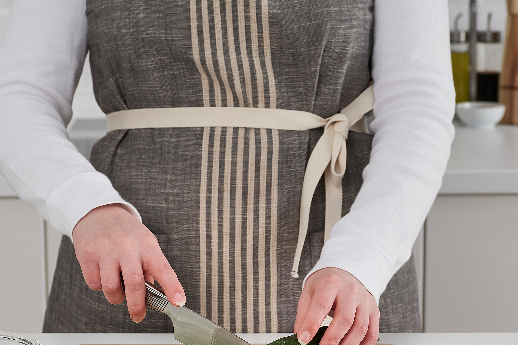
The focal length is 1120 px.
Query: Please compute the straight-line distance between the kitchen knife @ (206,333) and the glass bottle with dark liquid @ (488,62). No need to be exact. Tell me briefly.
Result: 1.6m or so.
Query: Quick one: depth of the glass bottle with dark liquid? No need to be exact. Tell me briefly.
Result: About 2.6m.
Query: What's the straight distance from the surface at (285,162) over to the small white dish @ (480,113)? No need to be exact. Tell me briefly.
Result: They're about 1.1m apart.
